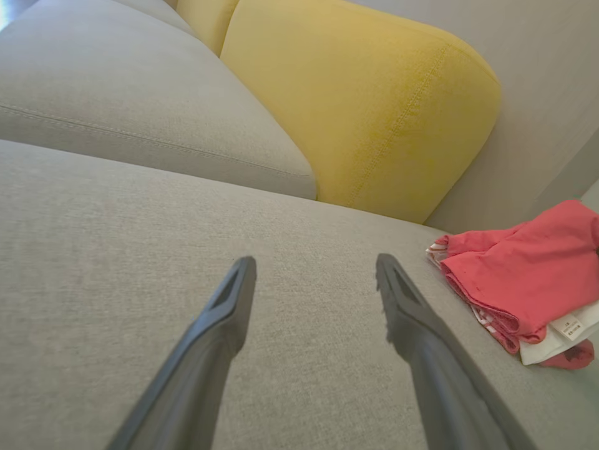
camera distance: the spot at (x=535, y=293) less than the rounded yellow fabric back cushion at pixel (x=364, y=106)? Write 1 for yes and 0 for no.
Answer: 1
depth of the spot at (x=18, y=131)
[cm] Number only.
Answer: 35.7
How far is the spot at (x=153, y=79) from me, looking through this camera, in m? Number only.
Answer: 0.534
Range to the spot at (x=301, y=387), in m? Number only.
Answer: 0.161
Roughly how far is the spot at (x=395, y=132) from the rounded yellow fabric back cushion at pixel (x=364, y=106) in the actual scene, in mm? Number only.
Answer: 88
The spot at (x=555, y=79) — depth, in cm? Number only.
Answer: 60.1
